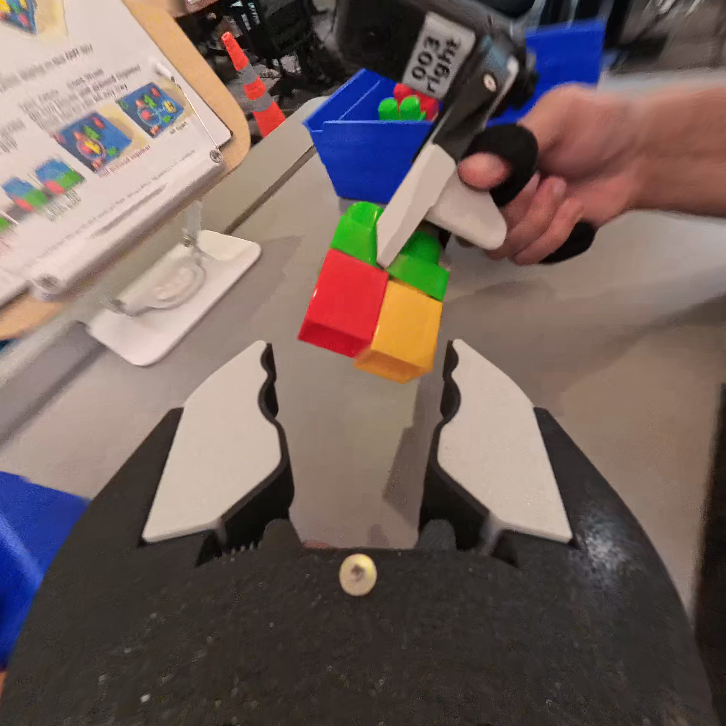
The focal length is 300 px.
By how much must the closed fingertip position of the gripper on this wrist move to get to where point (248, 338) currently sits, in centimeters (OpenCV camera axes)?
(-12.9, -1.8, 20.4)

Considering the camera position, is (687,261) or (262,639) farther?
(687,261)

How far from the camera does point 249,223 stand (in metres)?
0.477

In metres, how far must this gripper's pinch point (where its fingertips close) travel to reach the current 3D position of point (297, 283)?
0.264

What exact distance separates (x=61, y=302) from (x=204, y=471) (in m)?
0.304

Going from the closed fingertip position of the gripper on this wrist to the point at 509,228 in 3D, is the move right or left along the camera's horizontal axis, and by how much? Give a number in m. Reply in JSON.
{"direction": "right", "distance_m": 0.090}

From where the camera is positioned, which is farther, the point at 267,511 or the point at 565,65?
the point at 565,65

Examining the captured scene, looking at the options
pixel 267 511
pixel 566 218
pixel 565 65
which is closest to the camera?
pixel 267 511

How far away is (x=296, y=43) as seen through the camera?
235.1cm

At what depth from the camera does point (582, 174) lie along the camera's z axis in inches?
7.13

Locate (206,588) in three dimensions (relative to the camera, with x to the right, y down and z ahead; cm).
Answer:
(-2.4, 3.5, 4.7)

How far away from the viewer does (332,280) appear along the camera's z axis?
13.7cm

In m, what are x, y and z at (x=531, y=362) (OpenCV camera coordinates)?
(0.143, 0.000, 0.259)

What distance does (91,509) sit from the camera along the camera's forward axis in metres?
0.062

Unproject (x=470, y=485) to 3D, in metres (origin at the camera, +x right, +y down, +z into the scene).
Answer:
(0.024, 0.027, 0.067)

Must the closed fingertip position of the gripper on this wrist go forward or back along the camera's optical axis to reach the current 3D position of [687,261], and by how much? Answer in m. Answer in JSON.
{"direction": "forward", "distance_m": 0.132}

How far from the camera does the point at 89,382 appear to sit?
36.6 cm

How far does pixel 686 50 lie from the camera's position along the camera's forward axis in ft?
5.677

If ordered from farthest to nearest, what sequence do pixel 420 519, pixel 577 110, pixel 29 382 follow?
pixel 29 382
pixel 420 519
pixel 577 110

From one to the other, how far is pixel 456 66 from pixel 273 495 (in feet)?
0.852

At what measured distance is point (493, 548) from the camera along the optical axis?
6.3 centimetres

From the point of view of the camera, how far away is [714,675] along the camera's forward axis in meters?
0.157

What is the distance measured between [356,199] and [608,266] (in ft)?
1.066

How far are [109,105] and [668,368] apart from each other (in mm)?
515

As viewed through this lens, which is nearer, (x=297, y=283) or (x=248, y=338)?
(x=248, y=338)

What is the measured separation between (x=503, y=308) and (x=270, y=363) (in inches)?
9.79

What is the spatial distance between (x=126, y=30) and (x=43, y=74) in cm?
8.7
